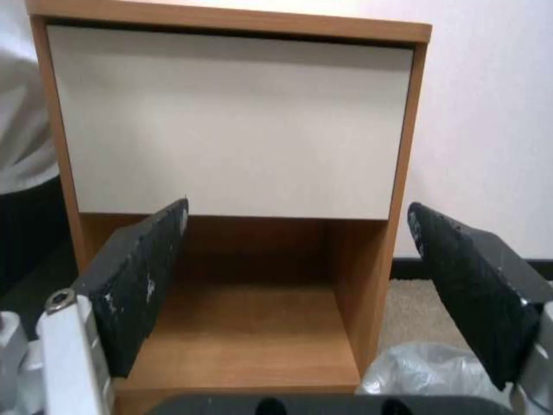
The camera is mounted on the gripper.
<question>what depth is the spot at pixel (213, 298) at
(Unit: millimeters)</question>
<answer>555</answer>
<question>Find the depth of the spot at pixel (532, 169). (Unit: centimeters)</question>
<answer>65.0</answer>
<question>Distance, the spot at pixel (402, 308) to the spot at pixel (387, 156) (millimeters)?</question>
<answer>465</answer>
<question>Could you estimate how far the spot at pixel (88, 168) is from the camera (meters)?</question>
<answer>0.302</answer>
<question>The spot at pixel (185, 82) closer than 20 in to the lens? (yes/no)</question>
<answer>Yes.</answer>
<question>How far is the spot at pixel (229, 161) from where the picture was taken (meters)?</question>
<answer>0.305</answer>
